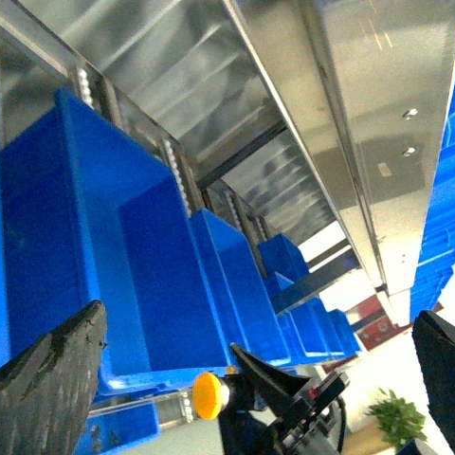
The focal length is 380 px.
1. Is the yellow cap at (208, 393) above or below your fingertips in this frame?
below
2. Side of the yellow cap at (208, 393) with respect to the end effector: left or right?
left
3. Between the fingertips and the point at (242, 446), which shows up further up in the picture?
the fingertips
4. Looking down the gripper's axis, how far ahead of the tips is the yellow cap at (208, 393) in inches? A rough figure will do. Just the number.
6
